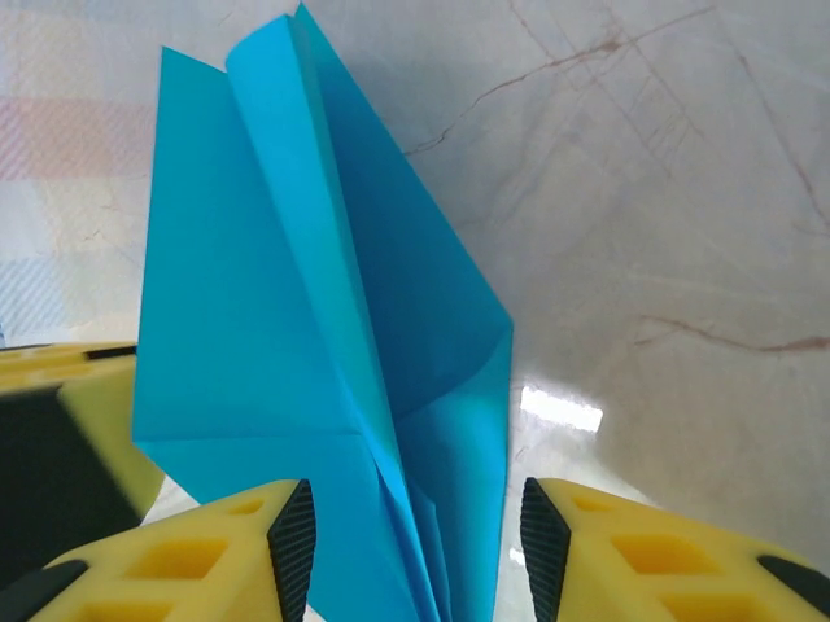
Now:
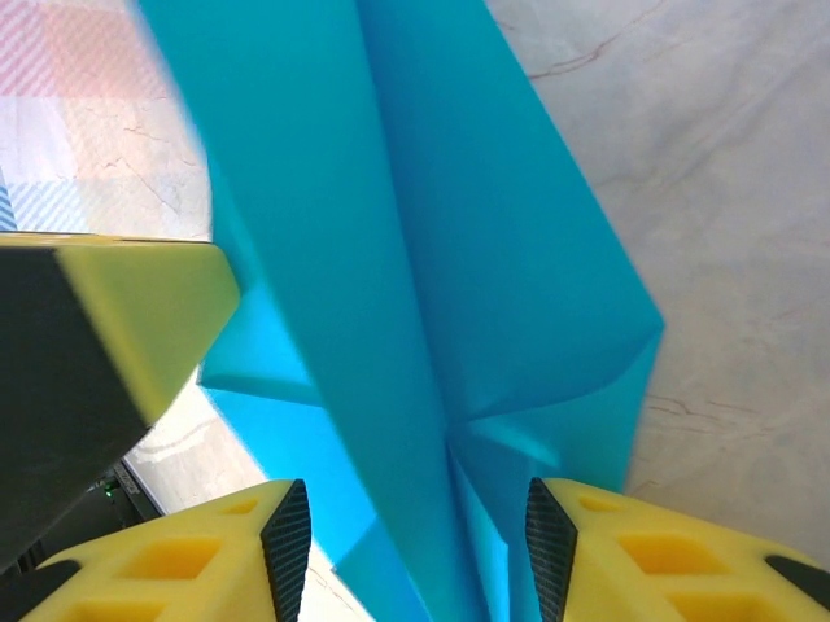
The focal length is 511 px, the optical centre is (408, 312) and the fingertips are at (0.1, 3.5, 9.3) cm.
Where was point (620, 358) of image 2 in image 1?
[488, 352]
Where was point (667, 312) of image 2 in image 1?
[513, 314]
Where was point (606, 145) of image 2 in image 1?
[458, 198]
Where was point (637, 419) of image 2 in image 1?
[507, 397]
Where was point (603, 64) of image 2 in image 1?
[447, 144]
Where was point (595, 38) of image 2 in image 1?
[440, 127]
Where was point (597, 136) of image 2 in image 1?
[452, 193]
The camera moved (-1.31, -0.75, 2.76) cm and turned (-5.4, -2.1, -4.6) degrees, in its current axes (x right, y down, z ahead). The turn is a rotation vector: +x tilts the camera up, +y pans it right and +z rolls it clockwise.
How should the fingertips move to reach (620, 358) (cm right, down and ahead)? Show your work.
Match in image 1: (488, 352)
Lens distortion: small
Without the rotation = (488, 352) rotated by (5.4, 2.1, 4.6) degrees = (505, 311)
Parallax in x = 505 - 620 = -115 px
Pixels from centre = 505 - 408 = 97 px
Depth = (focal length · move right - pixels from centre · move ahead) / parallax = (511 · (-1.31) - 97 · 2.76) / (-115) = (-669.41 - 267.72) / (-115) = -937.13 / (-115) = 8.1 cm
Right of the camera = (x - centre x) · depth / focal length = (620 - 408) · 8.1 / 511 = 3.4 cm
Down from the camera = (y - centre y) · depth / focal length = (358 - 312) · 8.1 / 511 = 0.7 cm
From the fingertips = (right, down, depth) - fingertips = (3.4, 0.7, 8.1) - (0.1, 3.5, 9.3) = (3.3, -2.8, -1.2) cm
If I closed now, would that point be between the fingertips? no
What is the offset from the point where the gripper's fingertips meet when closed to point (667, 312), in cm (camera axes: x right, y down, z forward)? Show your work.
Match in image 1: (513, 314)
Lens distortion: small
Without the rotation = (513, 314) rotated by (5.4, 2.1, 4.6) degrees = (534, 275)
Parallax in x = 534 - 667 = -133 px
Pixels from centre = 534 - 408 = 126 px
Depth = (focal length · move right - pixels from centre · move ahead) / parallax = (511 · (-1.31) - 126 · 2.76) / (-133) = (-669.41 - 347.76) / (-133) = -1017.17 / (-133) = 7.6 cm
Right of the camera = (x - centre x) · depth / focal length = (667 - 408) · 7.6 / 511 = 3.9 cm
Down from the camera = (y - centre y) · depth / focal length = (312 - 312) · 7.6 / 511 = 0.0 cm
From the fingertips = (right, down, depth) - fingertips = (3.9, 0.0, 7.6) - (0.1, 3.5, 9.3) = (3.8, -3.5, -1.7) cm
If I closed now, would that point be between the fingertips? no
